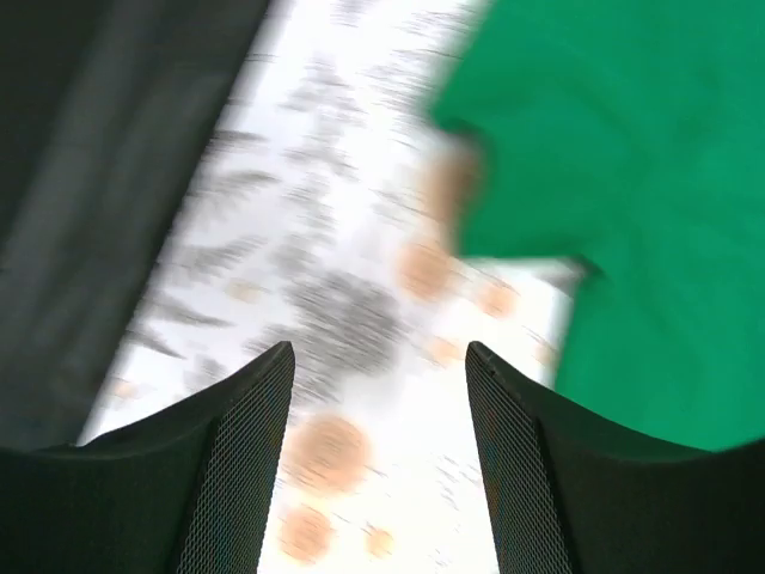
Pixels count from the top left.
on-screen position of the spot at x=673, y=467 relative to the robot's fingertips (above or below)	below
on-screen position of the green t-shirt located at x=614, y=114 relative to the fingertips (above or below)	above
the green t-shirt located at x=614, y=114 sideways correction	right by 12 centimetres
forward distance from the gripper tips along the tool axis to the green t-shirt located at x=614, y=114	14 centimetres
